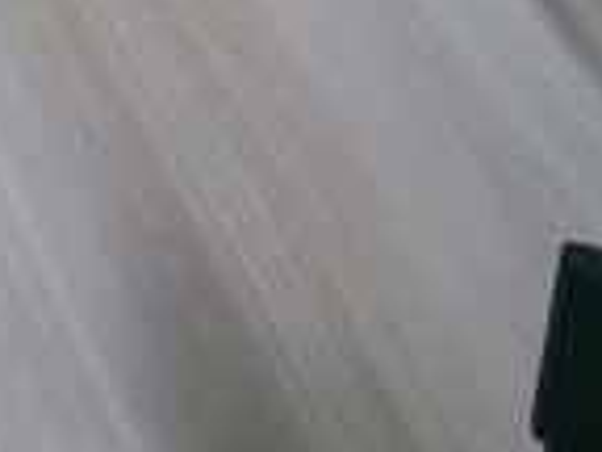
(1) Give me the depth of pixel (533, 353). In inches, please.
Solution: 6.0 in.
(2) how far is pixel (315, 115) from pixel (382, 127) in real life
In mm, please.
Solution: 11 mm.
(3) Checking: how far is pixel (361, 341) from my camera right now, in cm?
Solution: 15.3 cm.
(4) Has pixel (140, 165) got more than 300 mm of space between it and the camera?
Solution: Nope.
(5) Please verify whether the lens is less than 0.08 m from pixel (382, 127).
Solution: Nope.
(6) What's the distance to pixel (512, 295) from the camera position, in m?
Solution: 0.155 m.
